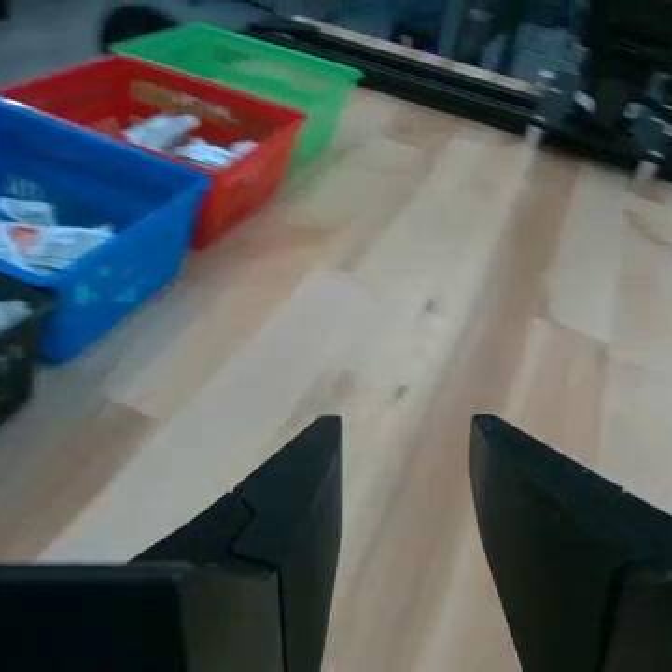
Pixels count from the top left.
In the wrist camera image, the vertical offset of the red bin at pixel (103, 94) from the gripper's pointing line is 7.4 cm up.
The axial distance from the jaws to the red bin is 34.5 cm.
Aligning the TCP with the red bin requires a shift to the left.
